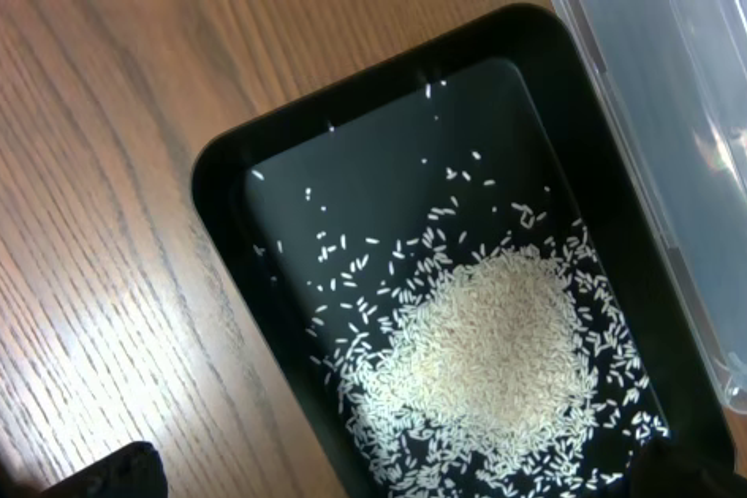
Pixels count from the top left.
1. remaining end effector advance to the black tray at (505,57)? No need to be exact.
In the pointing direction, the distance still to close between the jaws and the black tray at (505,57) is 22 cm.
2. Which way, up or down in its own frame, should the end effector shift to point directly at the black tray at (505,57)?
In gripper coordinates, the vertical direction toward the black tray at (505,57) is up.
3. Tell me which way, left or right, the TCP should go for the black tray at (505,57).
The side of the gripper that the black tray at (505,57) is on is the right.
